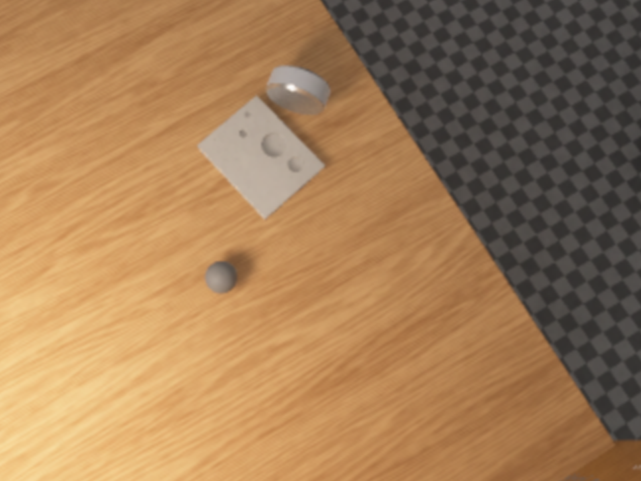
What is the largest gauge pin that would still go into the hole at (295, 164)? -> 2.2cm.
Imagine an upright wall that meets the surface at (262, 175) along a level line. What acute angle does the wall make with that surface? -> 90 degrees.
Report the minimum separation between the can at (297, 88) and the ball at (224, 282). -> 23.5cm.
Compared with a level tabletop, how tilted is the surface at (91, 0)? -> 0 degrees.
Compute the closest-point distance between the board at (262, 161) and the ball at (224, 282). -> 7.9cm.
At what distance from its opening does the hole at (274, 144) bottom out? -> 0.9cm.
